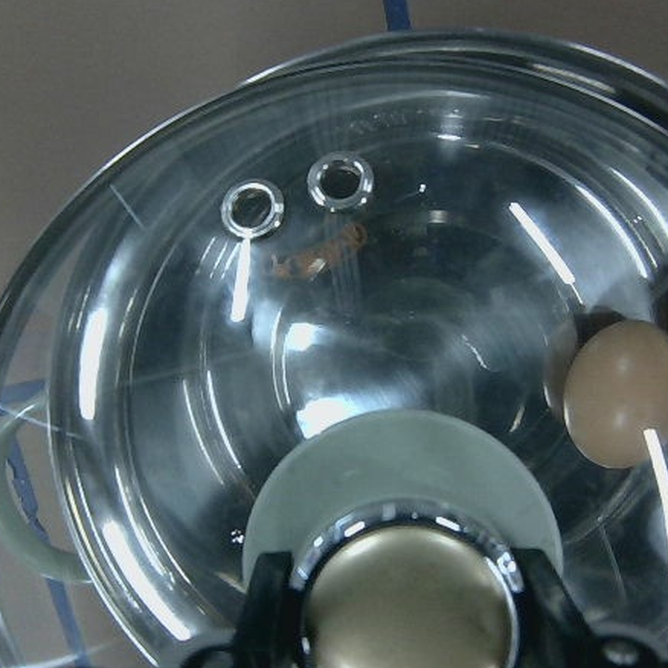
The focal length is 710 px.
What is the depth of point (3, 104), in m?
0.332
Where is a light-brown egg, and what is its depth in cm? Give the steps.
Pixel: (626, 388)
Edges: (584, 346), (665, 441)
Apparent size = √((665 − 584)² + (441 − 346)²) = 125 px
Real size ≈ 4.5 cm
Depth = focal length × real size / apparent size = 710 × 4.5 / 125 = 25.6 cm
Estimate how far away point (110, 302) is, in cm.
21.5
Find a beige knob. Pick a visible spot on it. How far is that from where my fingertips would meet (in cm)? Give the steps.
Where the fingertips would meet: pixel (398, 589), depth ≈ 16.0 cm
Beige knob: pixel (409, 607), depth ≈ 13.3 cm
Ahead = object depth − fingertip depth = 13.3 − 16.0 = -2.7 cm
Right of the fingertips ≈ 0.0 cm
Down from the fingertips ≈ -0.6 cm
Total distance = √(ahead² + right² + down²) = √((-2.7)² + 0.0² + (-0.6)²) = 2.8 cm
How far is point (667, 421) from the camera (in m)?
0.256
